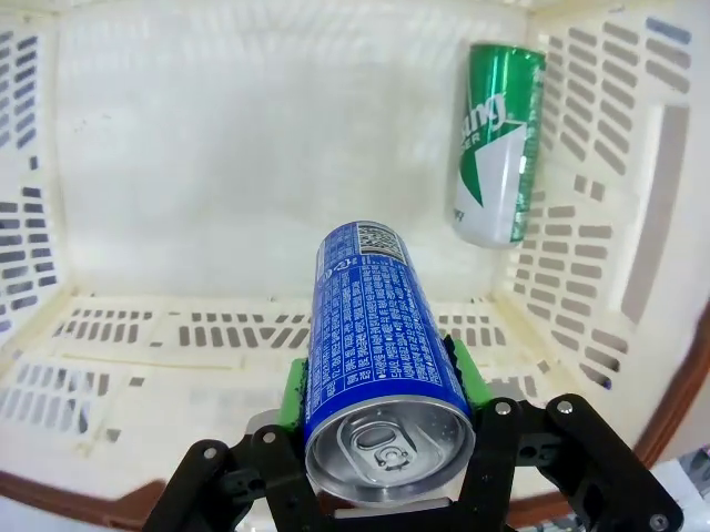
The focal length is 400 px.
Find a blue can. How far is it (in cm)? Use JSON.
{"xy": [377, 354], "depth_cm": 11.4}
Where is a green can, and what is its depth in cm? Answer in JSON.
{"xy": [498, 140], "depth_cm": 22.7}
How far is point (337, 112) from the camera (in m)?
0.258
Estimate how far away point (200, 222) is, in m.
0.280
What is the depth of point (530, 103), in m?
0.218
